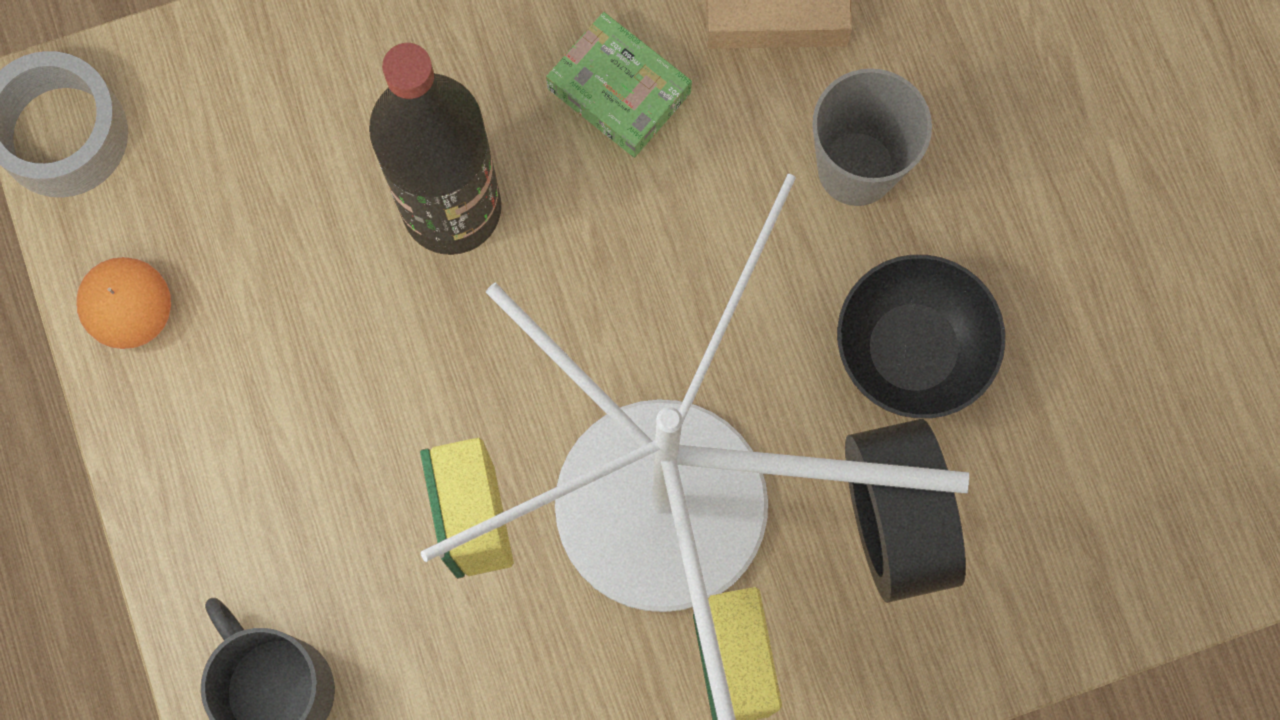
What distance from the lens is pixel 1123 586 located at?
145.0cm

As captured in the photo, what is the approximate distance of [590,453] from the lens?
1455 mm

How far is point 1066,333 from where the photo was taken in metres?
1.489

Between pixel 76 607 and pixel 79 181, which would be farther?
pixel 76 607

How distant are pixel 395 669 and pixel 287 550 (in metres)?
0.118

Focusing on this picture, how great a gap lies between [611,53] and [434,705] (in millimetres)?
500

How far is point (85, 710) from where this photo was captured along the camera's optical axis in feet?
7.032

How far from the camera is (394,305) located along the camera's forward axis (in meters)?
1.493

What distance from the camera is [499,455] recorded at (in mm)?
1469

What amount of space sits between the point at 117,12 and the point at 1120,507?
1377mm

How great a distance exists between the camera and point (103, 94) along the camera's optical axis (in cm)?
147.6

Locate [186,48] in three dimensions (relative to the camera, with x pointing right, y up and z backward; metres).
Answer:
(-0.349, 0.240, -1.535)

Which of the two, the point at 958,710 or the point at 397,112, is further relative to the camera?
the point at 958,710

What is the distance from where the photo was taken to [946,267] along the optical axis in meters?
1.462

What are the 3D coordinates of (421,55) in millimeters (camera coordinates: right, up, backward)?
(-133, 186, -1216)

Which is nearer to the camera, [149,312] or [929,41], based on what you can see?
[149,312]

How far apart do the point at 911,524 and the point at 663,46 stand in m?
0.492
